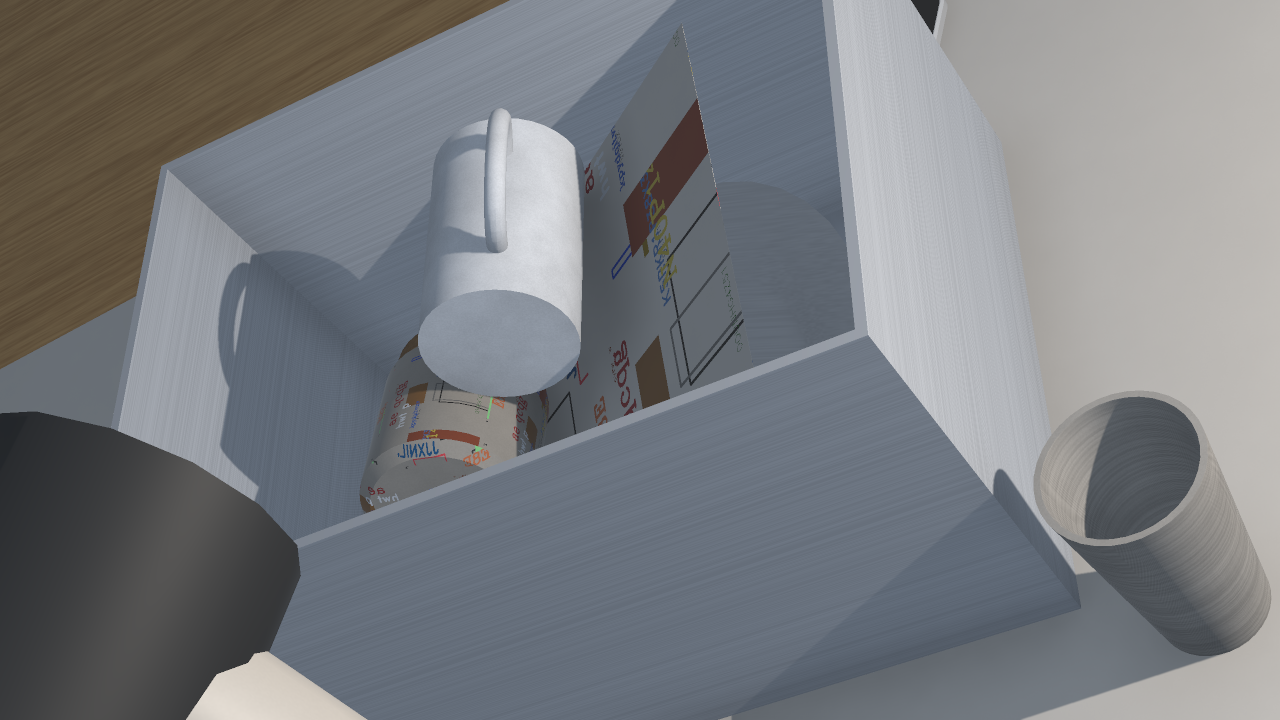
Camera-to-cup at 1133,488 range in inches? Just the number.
35.4
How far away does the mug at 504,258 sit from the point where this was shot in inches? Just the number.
38.4
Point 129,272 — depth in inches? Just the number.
113.9
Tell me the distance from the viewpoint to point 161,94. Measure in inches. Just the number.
123.1
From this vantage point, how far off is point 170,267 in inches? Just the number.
44.0
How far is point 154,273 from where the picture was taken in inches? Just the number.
43.4
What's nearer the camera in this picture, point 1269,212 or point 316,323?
point 1269,212
